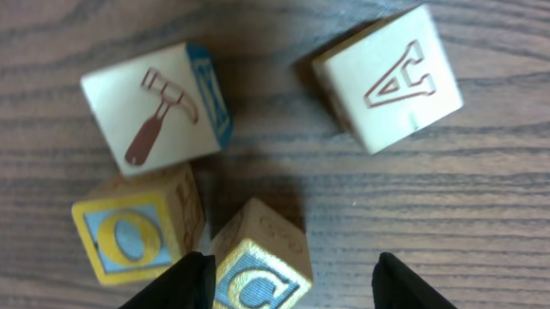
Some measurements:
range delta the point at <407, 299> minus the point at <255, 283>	-3.1 cm
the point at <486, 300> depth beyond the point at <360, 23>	3.4 cm
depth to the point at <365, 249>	13.2 cm
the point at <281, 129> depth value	11.6 cm
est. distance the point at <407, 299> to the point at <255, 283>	4.9 cm
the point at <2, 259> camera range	13.4 cm
